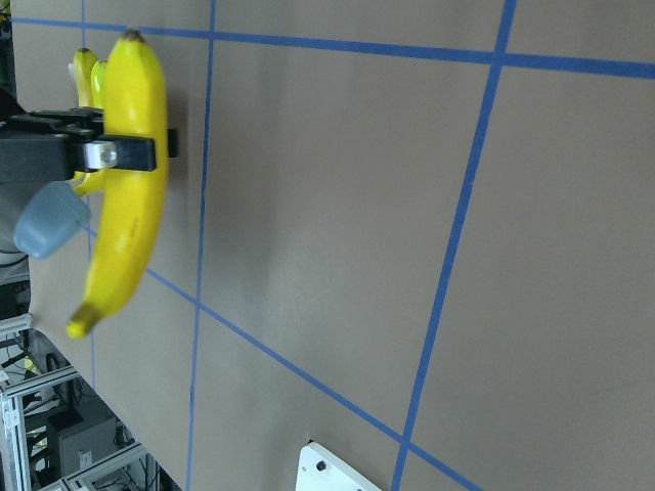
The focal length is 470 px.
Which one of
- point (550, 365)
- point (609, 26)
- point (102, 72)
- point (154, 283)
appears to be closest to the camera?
point (609, 26)

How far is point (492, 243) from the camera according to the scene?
420 mm

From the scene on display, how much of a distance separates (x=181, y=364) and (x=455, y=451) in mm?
521

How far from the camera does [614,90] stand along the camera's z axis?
34.0 cm

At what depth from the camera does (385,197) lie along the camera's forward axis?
48.8cm

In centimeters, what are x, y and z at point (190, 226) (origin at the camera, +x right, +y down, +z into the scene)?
(-21.5, -2.7, 74.0)

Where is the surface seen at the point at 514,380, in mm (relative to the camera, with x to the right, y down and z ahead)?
(169, 123, 427)

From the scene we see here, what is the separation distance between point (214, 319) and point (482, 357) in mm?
437

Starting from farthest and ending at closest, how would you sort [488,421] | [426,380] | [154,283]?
1. [154,283]
2. [426,380]
3. [488,421]

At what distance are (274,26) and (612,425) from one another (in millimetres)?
525

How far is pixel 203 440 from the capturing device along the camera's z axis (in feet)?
2.70

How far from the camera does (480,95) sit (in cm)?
40.5

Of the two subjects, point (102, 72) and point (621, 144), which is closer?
point (621, 144)

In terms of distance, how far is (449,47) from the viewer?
1.364 feet

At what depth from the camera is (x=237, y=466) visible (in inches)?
29.92

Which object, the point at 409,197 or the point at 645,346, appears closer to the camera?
the point at 645,346

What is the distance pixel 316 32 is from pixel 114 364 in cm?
85.0

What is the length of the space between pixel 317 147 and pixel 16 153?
1.034 ft

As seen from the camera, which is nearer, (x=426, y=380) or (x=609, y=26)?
(x=609, y=26)

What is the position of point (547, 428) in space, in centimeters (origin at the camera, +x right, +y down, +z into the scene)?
(19.2, 16.2, 41.3)

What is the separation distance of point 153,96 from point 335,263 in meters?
0.29

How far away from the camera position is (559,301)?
15.34 inches

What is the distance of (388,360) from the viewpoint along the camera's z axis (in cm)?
52.1
